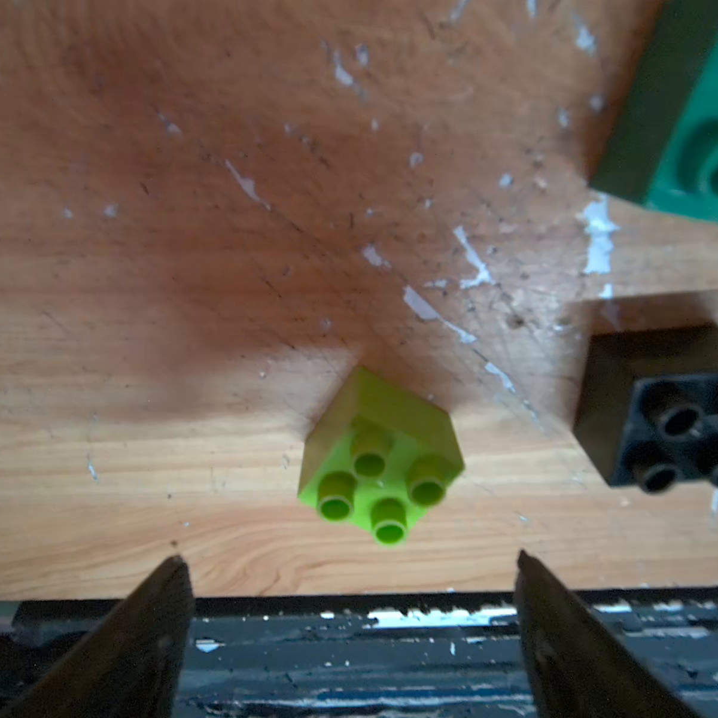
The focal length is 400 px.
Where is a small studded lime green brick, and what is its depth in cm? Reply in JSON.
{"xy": [381, 469], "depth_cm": 9.4}
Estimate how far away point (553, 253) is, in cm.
9.4
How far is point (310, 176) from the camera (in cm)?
8.7
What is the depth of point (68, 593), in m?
0.158
